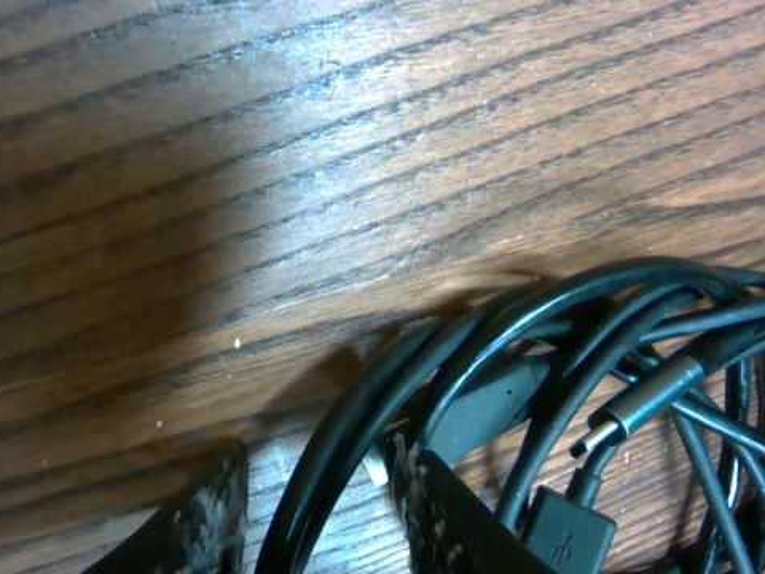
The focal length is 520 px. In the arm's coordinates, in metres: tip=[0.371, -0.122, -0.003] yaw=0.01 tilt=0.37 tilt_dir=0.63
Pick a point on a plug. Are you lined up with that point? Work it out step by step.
Plug: at (568, 533)
Spot straight below the gripper: (328, 471)
Error right in the image ≈ 0.044 m
Error up in the image ≈ -0.013 m
Image right, in the arm's axes = (cos(yaw), sin(yaw)) = (cos(0.01), sin(0.01)) = (1.000, 0.010)
Image up, in the arm's axes = (-sin(yaw), cos(yaw)) = (-0.010, 1.000)
Move = error right × image right + error up × image up = 0.044 × (1.000, 0.010) + (-0.013) × (-0.010, 1.000) = (0.044, -0.013) m
New position = tip + move = (0.371, -0.122) + (0.044, -0.013) = (0.415, -0.135) m
Distance to move = √(0.044² + (-0.013)²) = 0.046 m
Lined up (within 0.02 m)? 0.046 ≥ 0.02, so no
